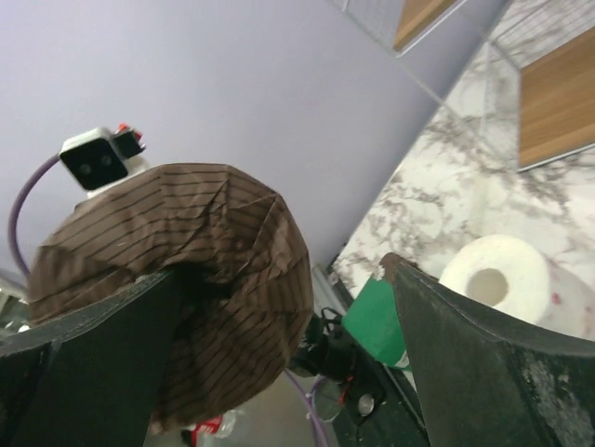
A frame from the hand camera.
distance camera to pixel (x=424, y=71) - 753 mm.
greater camera distance (pixel (x=66, y=192), pixel (x=67, y=296)) - Pixel (x=66, y=192).
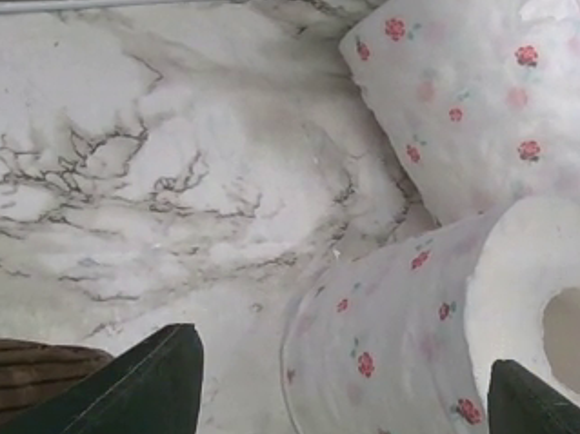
distance camera to pixel (x=384, y=433) - 251 mm.
